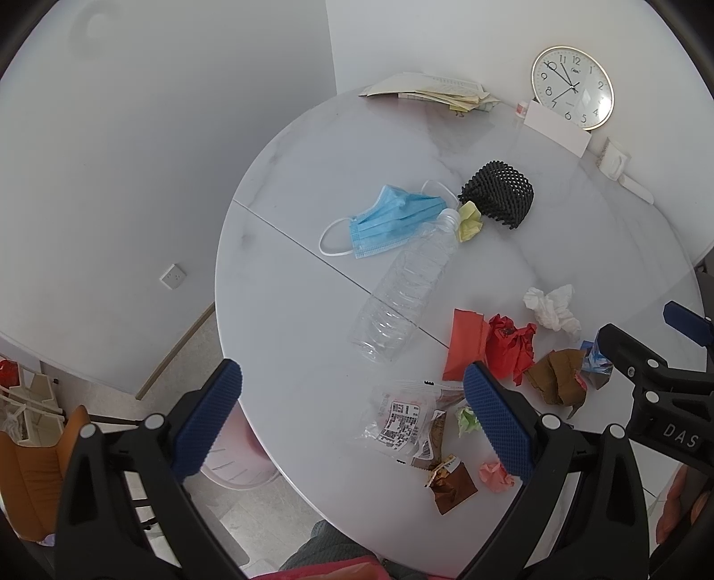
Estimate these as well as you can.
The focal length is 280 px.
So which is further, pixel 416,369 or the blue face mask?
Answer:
The blue face mask is more distant.
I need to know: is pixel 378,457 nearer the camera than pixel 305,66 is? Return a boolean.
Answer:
True
